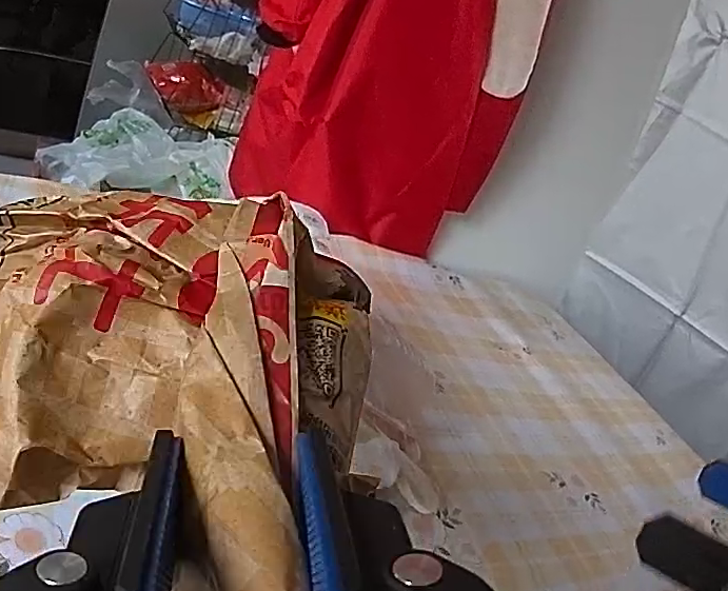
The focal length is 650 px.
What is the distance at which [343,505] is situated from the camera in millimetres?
96

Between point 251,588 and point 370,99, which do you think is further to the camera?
point 370,99

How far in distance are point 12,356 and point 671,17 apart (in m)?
1.062

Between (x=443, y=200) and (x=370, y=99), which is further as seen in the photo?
(x=443, y=200)

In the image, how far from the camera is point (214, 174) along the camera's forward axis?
135.2cm

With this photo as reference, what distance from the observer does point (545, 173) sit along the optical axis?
0.957m

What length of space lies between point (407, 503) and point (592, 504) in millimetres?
220

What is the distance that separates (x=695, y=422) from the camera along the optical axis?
0.972 metres

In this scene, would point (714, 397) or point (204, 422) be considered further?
point (714, 397)

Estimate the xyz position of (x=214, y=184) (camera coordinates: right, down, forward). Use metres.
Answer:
(-0.314, -0.235, 1.335)

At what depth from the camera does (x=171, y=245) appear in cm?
16.9

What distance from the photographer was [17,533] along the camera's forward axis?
0.973ft

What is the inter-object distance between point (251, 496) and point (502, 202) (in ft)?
2.932

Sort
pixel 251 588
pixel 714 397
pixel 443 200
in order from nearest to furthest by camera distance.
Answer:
pixel 251 588 < pixel 443 200 < pixel 714 397

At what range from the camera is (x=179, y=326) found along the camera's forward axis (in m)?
0.149

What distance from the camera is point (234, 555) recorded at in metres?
0.097

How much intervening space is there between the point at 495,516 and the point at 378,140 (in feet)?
1.632

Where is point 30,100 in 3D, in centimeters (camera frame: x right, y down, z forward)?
(-106.9, -64.4, 184.3)

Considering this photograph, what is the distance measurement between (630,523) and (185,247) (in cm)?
54.8

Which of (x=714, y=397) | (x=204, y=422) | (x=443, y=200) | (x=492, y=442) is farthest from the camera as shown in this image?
(x=714, y=397)

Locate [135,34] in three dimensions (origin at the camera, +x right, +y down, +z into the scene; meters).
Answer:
(-0.698, -0.834, 1.843)

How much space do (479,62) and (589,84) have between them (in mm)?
232

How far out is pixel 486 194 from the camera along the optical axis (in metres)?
0.933
